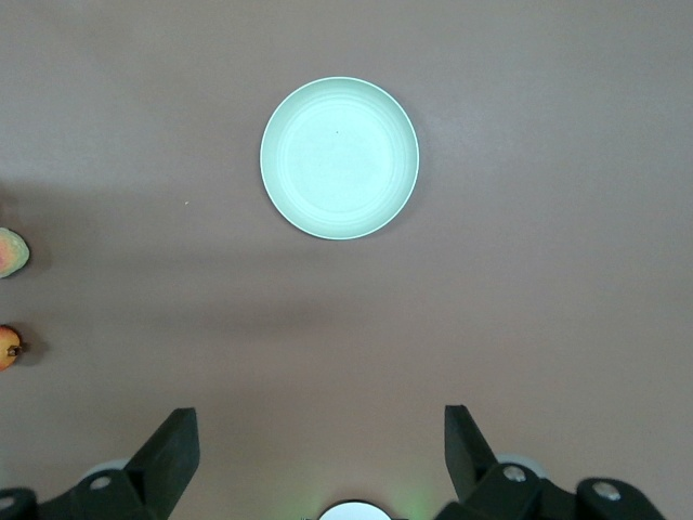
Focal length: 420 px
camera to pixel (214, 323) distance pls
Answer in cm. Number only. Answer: 66.5
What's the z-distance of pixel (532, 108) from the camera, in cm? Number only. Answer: 59.3
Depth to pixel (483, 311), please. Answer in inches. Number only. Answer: 25.5
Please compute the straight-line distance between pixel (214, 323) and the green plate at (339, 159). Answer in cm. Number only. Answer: 32.2
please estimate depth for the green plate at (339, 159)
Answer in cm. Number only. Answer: 61.0
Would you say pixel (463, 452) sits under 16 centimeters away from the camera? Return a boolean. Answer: true
